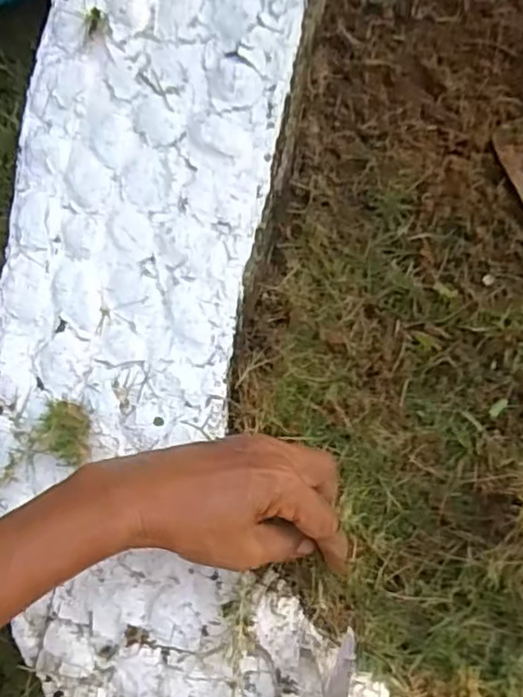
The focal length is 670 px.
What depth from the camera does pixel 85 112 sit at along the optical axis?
18.13 inches

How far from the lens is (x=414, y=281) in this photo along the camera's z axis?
0.54 m

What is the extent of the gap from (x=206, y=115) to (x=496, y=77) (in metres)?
0.29

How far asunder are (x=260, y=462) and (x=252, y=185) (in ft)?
0.63

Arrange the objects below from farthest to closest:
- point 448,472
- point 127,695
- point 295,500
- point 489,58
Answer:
point 489,58 → point 448,472 → point 127,695 → point 295,500

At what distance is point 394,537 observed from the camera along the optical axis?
16.51 inches

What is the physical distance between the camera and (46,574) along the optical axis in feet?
0.94

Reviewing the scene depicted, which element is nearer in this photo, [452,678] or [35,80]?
[452,678]

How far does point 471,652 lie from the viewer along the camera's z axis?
37.7 cm

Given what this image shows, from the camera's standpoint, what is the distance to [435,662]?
0.38 meters

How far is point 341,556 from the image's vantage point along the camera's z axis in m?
0.36

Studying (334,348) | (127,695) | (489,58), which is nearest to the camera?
(127,695)

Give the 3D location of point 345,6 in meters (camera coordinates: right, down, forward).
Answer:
(0.062, -0.267, 0.590)

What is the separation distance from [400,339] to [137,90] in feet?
0.82

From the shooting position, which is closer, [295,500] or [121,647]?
[295,500]

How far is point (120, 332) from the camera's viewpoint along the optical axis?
42.8cm

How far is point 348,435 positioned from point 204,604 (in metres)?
0.15

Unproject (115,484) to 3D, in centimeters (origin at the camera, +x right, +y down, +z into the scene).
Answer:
(-7.0, 6.6, 31.1)

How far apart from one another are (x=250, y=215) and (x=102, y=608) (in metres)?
0.26

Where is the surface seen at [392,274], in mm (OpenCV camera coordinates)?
(97, -53, 542)

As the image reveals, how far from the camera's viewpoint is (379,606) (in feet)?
1.29

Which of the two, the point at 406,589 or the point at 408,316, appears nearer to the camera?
the point at 406,589

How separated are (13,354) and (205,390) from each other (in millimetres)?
131
